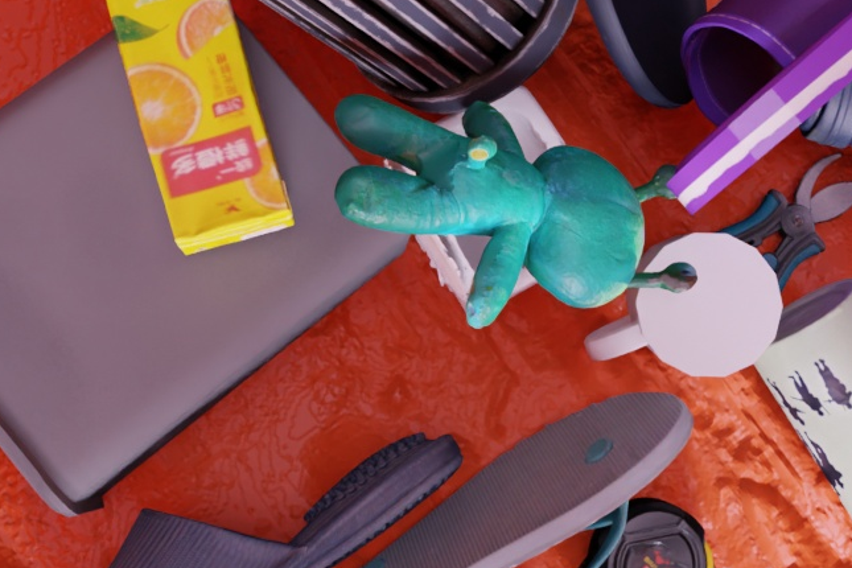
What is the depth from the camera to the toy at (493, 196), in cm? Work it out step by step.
Opposite edges: (340, 178), (671, 196)
Actual size across the view ≈ 15.9 cm
Apparent size = √((671 − 340)² + (196 − 178)²) = 331 px
Focal length ≈ 1210 px
Depth = focal length × actual size ÷ apparent size = 1210 × 15.9 ÷ 331 = 58.1 cm
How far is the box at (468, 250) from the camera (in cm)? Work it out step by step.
Opposite edges: (453, 113), (526, 290)
Actual size across the view ≈ 10.3 cm
Apparent size = √((526 − 453)² + (290 − 113)²) = 191 px
Depth = focal length × actual size ÷ apparent size = 1210 × 10.3 ÷ 191 = 65.3 cm
